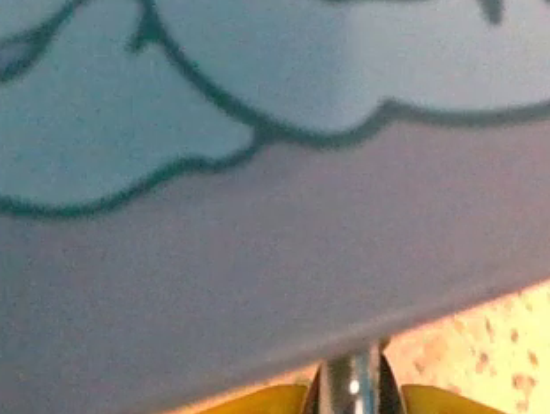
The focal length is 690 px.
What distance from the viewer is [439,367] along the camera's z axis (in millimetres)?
115

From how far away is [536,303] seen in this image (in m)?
0.120

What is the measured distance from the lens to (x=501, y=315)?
0.387 ft

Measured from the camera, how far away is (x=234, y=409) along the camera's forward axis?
0.275 feet

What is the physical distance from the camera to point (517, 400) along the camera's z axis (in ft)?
0.386

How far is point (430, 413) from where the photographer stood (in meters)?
0.080
